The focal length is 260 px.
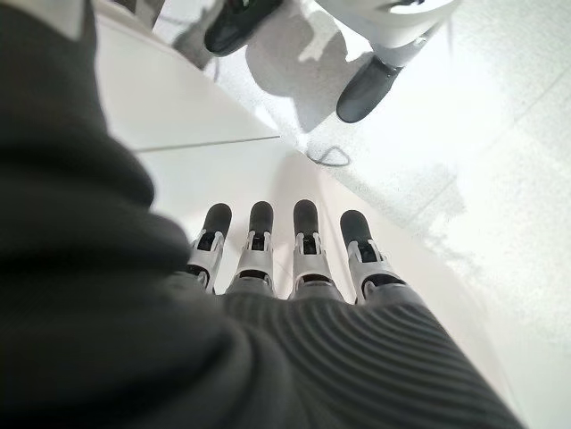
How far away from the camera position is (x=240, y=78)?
54.7cm

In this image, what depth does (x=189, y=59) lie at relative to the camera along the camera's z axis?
552 mm

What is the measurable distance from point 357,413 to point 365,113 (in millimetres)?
540

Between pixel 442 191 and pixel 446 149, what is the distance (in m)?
0.08

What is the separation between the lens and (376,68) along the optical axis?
459 mm

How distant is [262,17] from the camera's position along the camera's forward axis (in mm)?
494

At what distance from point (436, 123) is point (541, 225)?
0.26m

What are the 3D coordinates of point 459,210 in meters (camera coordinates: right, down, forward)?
(0.372, -0.013, 0.506)

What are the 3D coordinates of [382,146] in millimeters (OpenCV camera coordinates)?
(232, -138, 521)

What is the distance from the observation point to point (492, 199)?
486 mm

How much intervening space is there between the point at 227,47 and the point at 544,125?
572 mm

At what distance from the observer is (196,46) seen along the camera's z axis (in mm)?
541

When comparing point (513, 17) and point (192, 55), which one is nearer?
point (513, 17)

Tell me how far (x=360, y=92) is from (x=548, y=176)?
0.35 metres

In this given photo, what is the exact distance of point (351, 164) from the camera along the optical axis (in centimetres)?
54.4

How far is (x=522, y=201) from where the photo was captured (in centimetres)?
47.1

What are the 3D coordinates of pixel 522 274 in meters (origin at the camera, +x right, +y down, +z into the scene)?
(0.481, 0.107, 0.492)

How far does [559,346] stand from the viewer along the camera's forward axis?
0.48 metres

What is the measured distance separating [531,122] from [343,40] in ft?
1.13
